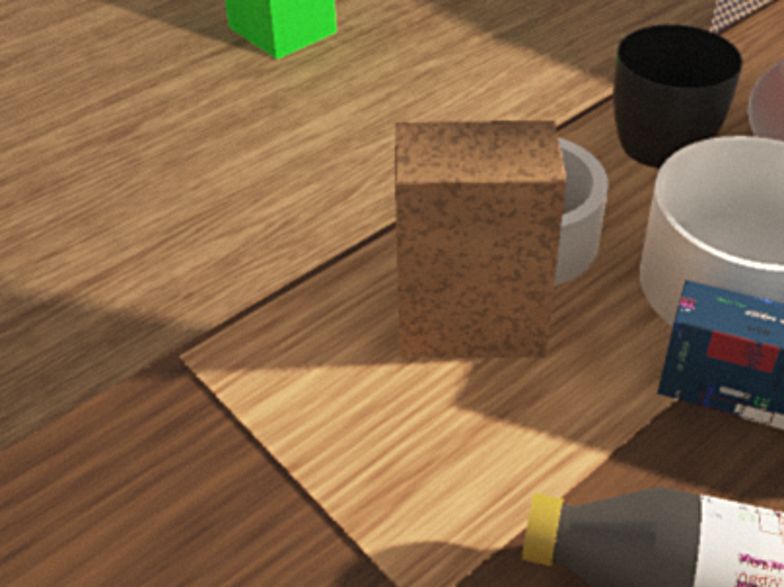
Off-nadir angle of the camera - 45°
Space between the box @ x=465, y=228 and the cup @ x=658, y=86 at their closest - 14.0 cm
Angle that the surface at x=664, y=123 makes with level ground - 85°
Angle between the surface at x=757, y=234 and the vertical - 89°
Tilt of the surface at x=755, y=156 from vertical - 0°
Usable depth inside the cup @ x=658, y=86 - 6.7 cm
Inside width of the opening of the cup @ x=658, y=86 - 7.8 cm
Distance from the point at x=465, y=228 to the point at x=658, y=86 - 21.1 cm
